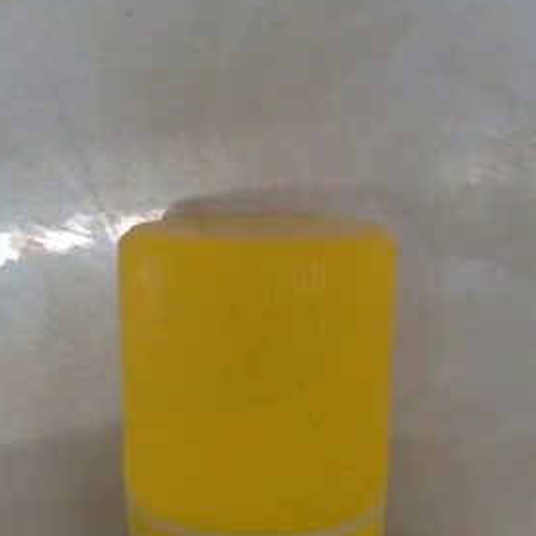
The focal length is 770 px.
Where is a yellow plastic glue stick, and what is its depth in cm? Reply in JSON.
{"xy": [255, 315], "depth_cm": 6.0}
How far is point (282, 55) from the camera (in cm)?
7.8
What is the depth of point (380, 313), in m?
0.065
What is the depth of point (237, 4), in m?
0.077
